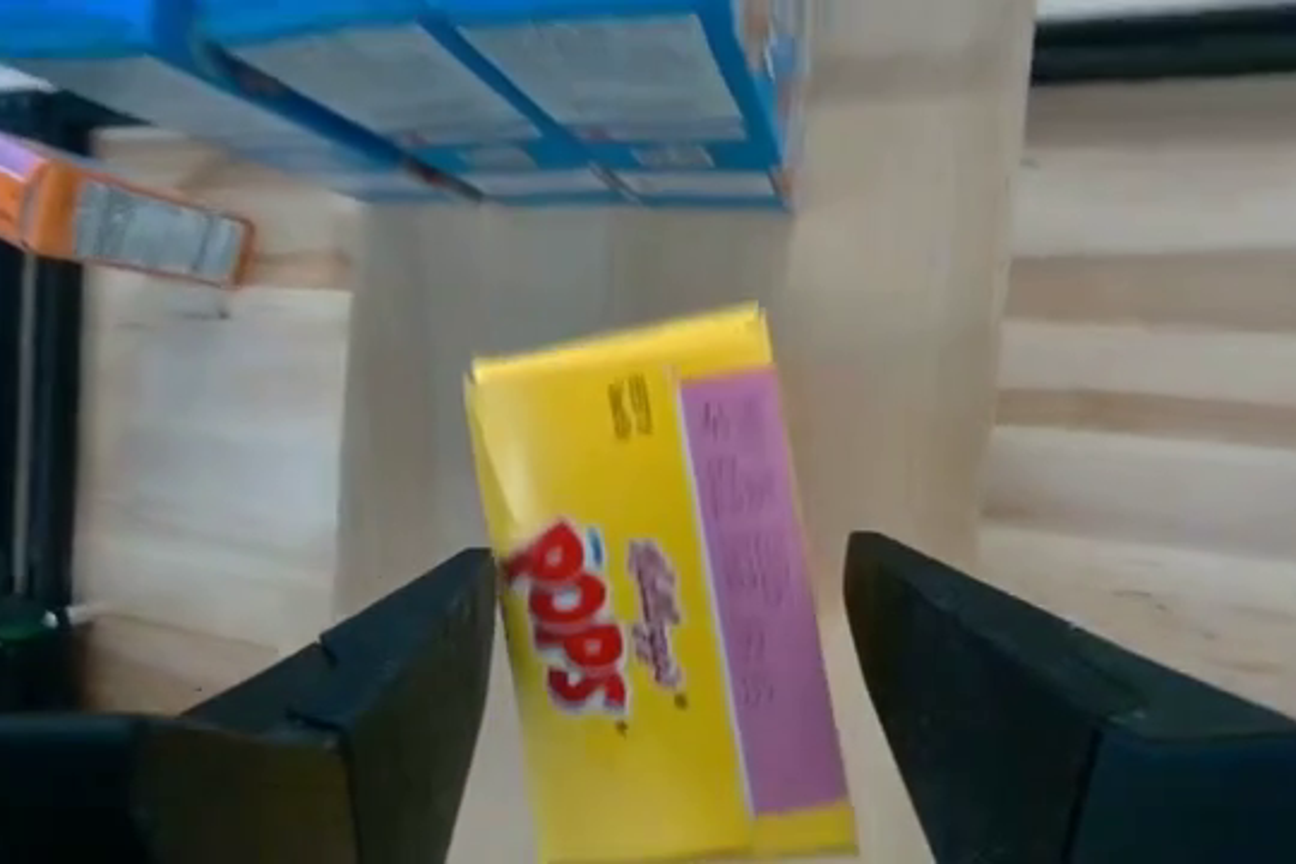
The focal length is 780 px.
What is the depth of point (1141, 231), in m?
0.31
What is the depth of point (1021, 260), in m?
0.33
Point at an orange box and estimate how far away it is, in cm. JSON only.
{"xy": [34, 193], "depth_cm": 34.7}
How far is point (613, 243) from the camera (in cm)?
23.2
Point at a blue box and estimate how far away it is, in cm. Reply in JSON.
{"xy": [363, 56], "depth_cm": 13.4}
